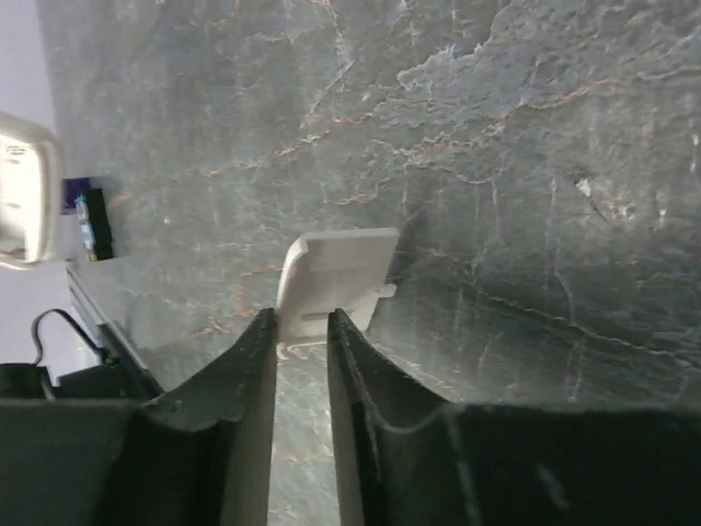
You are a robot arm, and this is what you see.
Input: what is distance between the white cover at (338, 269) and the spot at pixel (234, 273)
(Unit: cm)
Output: 12.2 cm.
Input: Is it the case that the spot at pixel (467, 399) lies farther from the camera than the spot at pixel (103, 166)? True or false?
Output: False.
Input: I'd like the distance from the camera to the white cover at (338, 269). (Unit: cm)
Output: 13.8 cm.
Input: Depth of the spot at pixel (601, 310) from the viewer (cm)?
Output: 10.9 cm.
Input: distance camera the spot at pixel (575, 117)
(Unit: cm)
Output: 10.5 cm.
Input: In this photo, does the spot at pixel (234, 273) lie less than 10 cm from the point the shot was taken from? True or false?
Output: False.
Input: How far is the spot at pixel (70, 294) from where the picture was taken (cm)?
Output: 69.0 cm.
